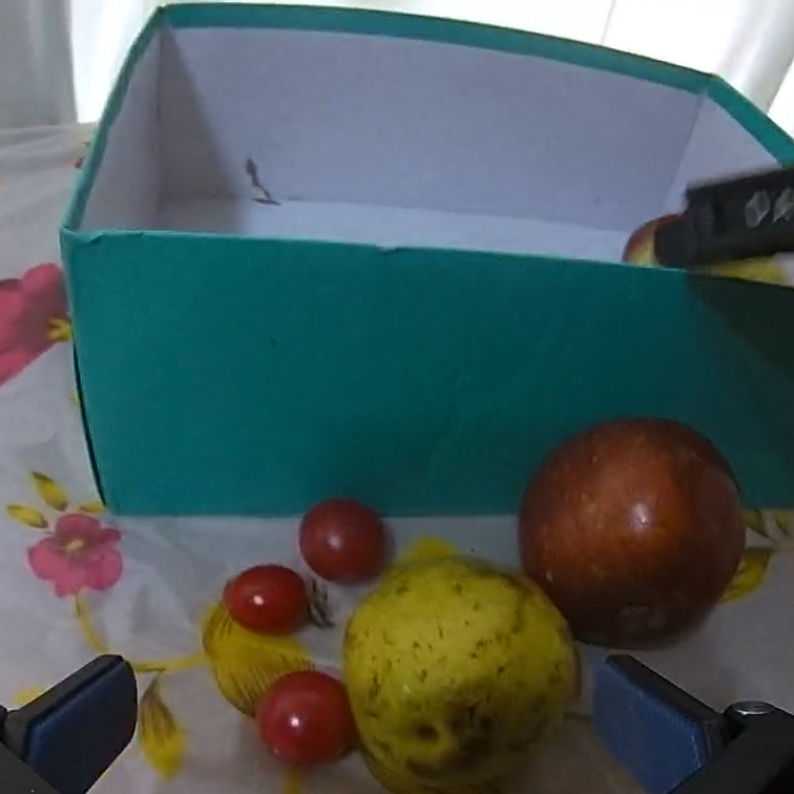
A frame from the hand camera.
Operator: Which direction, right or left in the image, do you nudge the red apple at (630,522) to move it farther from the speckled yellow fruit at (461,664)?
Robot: right
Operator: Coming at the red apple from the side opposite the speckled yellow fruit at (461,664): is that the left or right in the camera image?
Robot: right
